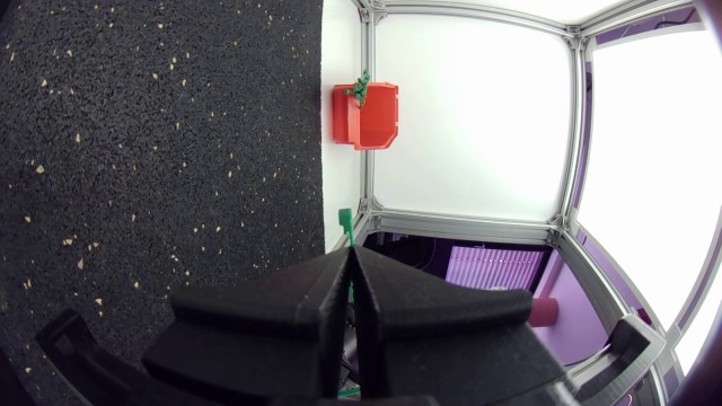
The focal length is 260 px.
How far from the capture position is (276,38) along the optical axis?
29.6 cm

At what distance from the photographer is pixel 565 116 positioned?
2.046 feet

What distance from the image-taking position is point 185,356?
0.026 meters

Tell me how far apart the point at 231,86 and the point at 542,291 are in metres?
3.216

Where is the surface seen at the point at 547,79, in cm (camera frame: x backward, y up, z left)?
(-61.1, 34.8, -65.7)

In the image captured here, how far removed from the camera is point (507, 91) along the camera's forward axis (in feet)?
2.213

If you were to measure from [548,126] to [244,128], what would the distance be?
2.918 ft

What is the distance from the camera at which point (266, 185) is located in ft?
1.059

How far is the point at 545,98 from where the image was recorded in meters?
0.634

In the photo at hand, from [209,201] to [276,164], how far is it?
0.131 metres

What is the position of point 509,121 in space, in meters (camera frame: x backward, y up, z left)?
(-0.700, 0.204, -0.517)

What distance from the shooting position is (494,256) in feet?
8.013

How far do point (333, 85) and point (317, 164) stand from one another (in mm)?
200

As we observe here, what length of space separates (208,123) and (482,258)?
292.3cm

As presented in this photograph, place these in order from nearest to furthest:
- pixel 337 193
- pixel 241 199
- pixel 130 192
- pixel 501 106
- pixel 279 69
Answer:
pixel 130 192
pixel 241 199
pixel 279 69
pixel 337 193
pixel 501 106

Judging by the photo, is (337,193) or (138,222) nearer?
(138,222)

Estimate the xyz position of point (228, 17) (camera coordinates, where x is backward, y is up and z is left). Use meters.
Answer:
(-0.204, 0.174, 0.127)

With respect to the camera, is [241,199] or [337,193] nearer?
[241,199]

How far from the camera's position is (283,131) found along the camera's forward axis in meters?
0.350

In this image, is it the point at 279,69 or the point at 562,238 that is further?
the point at 562,238

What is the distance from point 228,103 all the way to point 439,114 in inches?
27.03

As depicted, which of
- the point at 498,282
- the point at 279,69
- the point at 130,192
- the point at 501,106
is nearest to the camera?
the point at 130,192

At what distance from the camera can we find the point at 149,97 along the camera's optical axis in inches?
5.64
